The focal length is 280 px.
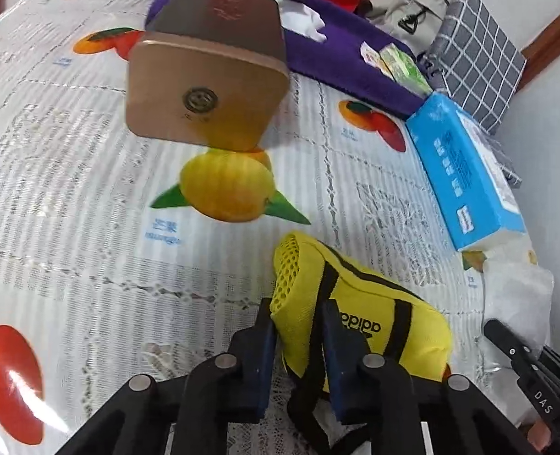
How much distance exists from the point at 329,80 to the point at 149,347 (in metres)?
0.256

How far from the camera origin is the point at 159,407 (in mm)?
60

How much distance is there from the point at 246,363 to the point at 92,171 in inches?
4.76

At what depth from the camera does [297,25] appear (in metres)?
0.218

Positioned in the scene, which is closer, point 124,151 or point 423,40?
point 124,151

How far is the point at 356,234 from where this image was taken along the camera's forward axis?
17.6 centimetres

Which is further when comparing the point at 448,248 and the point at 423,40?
the point at 423,40

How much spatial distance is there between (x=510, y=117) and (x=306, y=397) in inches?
32.44

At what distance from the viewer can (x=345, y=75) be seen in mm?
235

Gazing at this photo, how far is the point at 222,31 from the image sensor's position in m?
0.114

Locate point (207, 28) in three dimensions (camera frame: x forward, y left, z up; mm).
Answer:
(112, 38, 99)

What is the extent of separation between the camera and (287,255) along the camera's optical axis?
0.125m

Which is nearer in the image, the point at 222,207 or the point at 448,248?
the point at 222,207

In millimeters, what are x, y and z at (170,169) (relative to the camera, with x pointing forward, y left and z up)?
(143, 59, 32)

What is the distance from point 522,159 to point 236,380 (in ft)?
2.560

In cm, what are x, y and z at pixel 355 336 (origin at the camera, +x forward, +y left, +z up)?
(8.6, -2.5, -3.6)

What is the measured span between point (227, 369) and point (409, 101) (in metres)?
0.300

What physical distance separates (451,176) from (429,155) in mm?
37

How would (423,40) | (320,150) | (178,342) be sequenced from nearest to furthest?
(178,342), (320,150), (423,40)

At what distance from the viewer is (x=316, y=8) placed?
32.4 centimetres

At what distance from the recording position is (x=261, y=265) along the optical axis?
13.9 cm

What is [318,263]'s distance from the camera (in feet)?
0.378

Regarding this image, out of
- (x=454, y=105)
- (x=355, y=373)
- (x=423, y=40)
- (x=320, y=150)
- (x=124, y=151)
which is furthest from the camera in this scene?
(x=423, y=40)
